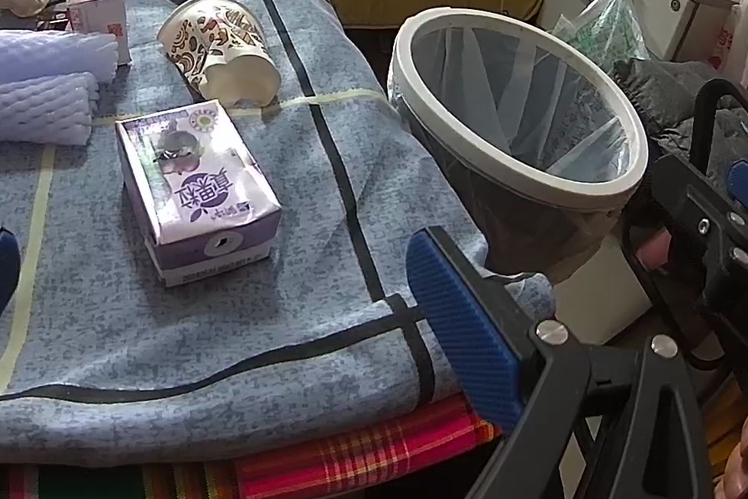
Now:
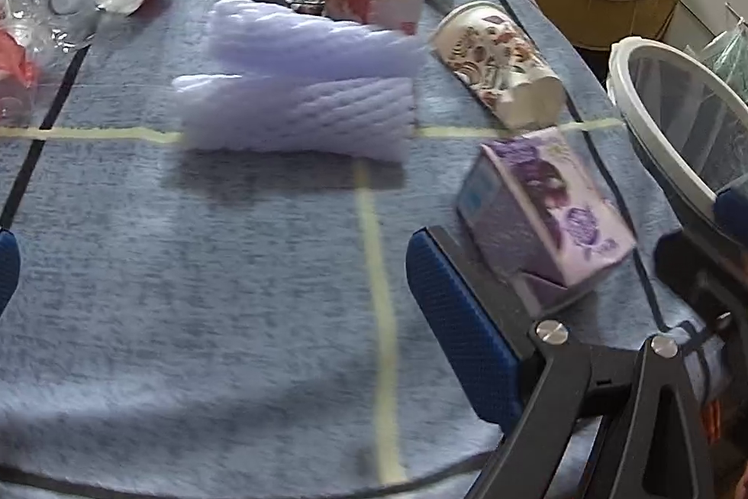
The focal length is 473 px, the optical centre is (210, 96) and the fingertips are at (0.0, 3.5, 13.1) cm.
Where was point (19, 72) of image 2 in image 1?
out of view
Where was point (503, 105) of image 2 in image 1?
[203, 87]
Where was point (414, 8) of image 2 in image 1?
[117, 11]
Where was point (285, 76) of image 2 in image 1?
out of view
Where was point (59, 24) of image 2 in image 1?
out of view
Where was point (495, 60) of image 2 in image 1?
[204, 47]
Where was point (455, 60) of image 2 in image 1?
[176, 53]
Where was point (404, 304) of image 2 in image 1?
[48, 260]
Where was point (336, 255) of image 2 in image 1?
[6, 221]
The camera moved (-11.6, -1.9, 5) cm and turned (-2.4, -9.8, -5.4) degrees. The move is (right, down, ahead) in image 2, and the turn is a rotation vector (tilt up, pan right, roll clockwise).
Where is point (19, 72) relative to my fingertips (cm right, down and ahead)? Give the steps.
Match in image 1: out of view, so can't triangulate
Depth ~ 23.0 cm
Right of the camera ~ -9.9 cm
Down from the camera ~ -1.3 cm
From the fingertips = (right, down, depth) - fingertips = (-9.9, -1.3, 23.0) - (0.0, 3.5, 13.1) = (-9.9, -4.8, 9.9) cm
Would closing now pinch that exact spot? no
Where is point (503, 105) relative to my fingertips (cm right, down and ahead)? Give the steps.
Match in image 1: (203, 87)
Lens distortion: too large to triangulate
Depth ~ 22.1 cm
Right of the camera ~ 15.9 cm
Down from the camera ~ 0.4 cm
From the fingertips = (right, down, depth) - fingertips = (15.9, 0.4, 22.1) - (0.0, 3.5, 13.1) = (15.9, -3.1, 9.0) cm
Would closing now pinch that exact spot? no
